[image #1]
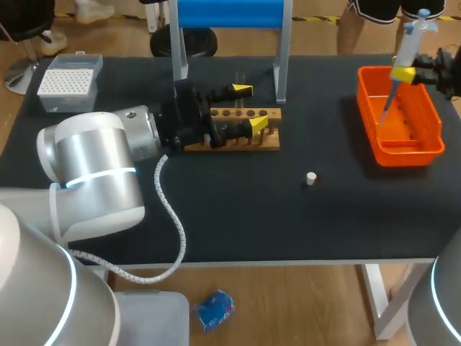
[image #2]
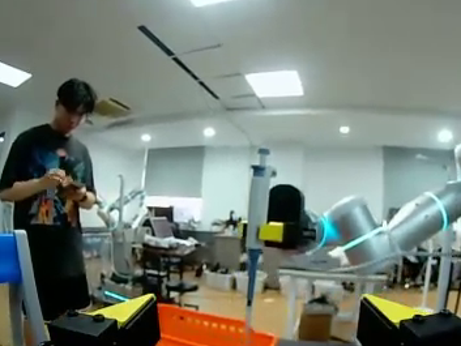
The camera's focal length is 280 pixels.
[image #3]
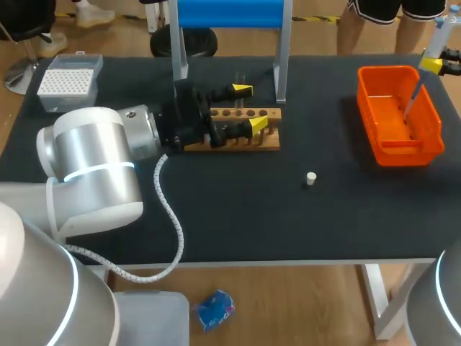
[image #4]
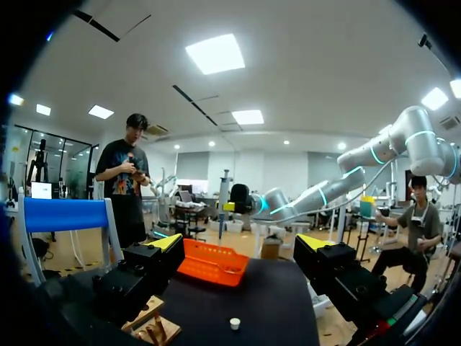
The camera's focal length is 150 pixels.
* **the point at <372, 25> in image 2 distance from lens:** 1.85 m.
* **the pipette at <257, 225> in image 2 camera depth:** 0.37 m.
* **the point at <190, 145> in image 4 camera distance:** 5.17 m.
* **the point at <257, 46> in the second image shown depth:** 2.45 m.
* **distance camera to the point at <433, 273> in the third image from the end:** 3.27 m.
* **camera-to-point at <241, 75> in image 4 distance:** 1.78 m.
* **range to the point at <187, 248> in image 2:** 2.37 m.
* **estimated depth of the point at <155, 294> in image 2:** 2.52 m.
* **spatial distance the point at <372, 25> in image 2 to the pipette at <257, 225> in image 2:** 2.27 m.
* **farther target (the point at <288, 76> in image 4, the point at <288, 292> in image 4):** The point at <288, 76> in image 4.
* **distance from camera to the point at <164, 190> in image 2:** 6.20 m.
